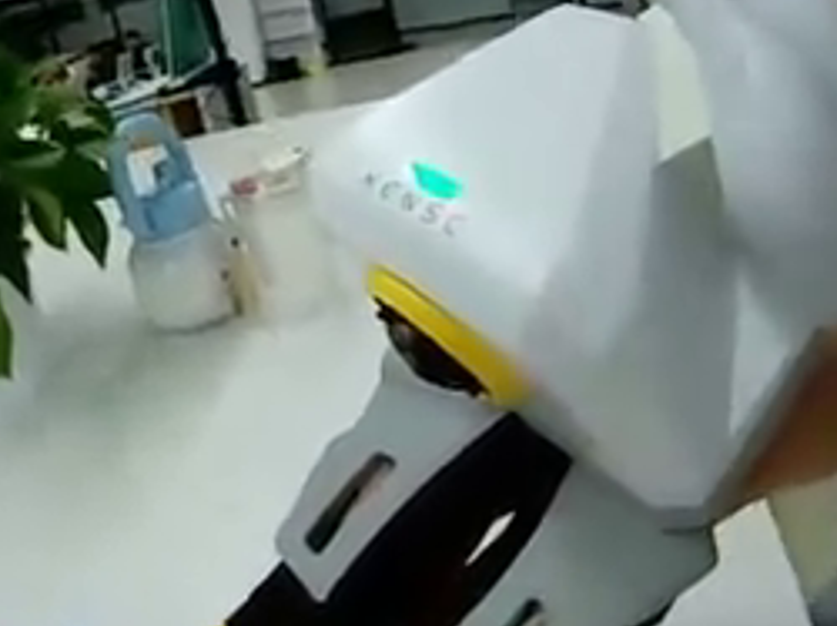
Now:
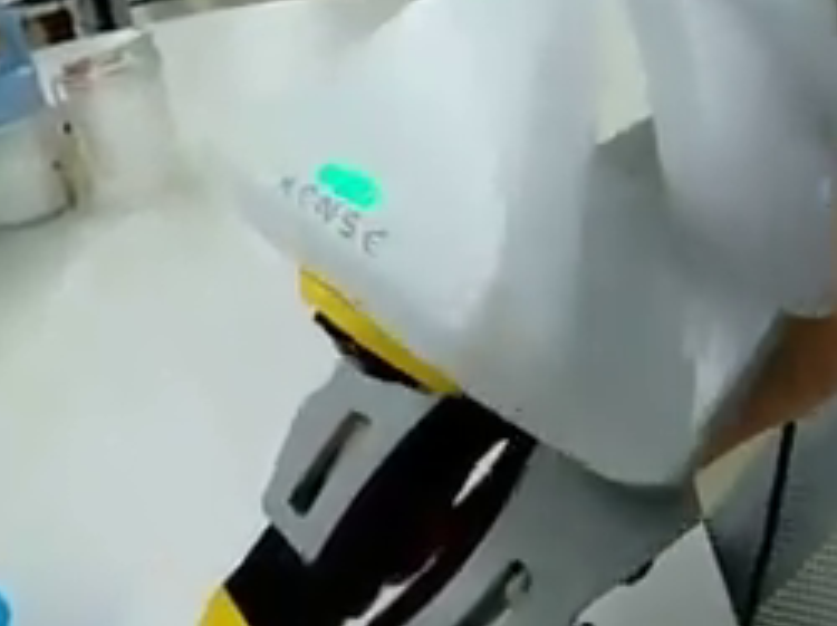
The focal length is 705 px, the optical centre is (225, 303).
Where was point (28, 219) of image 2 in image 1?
[197, 324]
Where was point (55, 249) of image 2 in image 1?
[224, 353]
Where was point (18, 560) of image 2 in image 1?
out of view
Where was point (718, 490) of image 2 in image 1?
[817, 576]
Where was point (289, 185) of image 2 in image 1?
moved
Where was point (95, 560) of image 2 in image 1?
out of view
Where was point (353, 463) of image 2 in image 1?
moved
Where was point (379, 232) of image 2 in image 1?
moved
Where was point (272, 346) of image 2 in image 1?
hidden
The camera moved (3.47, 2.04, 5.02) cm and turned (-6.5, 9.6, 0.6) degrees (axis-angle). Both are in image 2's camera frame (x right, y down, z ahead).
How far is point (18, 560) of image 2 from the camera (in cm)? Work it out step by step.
Same point in image 1: out of view, so can't triangulate
Estimated depth ≈ 30.1 cm
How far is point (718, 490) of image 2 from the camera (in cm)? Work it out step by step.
Same point in image 1: (817, 576)
Lens distortion: too large to triangulate
Estimated depth ≈ 23.0 cm
